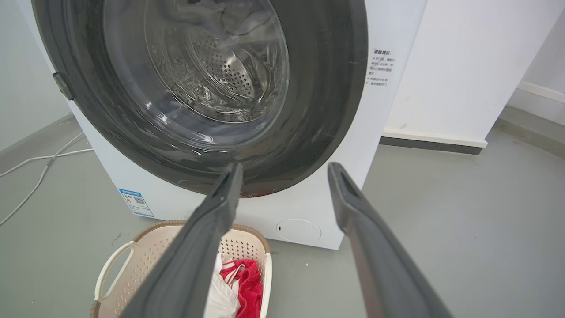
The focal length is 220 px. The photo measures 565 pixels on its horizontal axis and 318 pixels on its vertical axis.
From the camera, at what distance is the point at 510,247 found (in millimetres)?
602

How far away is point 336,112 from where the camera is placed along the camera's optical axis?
28.6cm

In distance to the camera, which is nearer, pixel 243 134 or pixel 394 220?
pixel 243 134

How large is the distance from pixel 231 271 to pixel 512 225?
2.914 feet

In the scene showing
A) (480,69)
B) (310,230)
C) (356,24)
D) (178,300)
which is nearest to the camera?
(178,300)

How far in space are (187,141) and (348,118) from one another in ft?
0.99

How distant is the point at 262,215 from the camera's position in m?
0.54

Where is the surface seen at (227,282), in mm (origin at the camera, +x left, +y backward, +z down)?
(118, -485, 284)

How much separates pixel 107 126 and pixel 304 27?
396mm

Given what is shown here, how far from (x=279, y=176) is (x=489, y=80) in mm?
943

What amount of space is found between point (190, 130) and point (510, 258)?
0.92 m

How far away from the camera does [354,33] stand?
0.23 meters

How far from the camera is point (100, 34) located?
32.5 cm

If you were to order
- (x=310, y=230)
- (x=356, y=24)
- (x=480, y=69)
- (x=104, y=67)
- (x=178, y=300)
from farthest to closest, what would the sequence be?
(x=480, y=69)
(x=310, y=230)
(x=104, y=67)
(x=356, y=24)
(x=178, y=300)

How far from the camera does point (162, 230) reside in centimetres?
49.8

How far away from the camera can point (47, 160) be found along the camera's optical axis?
90.9 cm

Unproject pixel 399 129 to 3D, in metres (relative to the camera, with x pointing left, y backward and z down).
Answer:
(-0.544, -0.978, -0.123)

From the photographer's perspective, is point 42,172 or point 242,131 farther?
point 42,172

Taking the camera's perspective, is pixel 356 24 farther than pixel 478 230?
No

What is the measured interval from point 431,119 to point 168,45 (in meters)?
1.01

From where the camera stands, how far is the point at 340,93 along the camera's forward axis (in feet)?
0.89

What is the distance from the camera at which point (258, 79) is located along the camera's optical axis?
0.38 m

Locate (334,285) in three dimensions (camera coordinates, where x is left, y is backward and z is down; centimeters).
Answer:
(-13.6, -53.5, 32.2)
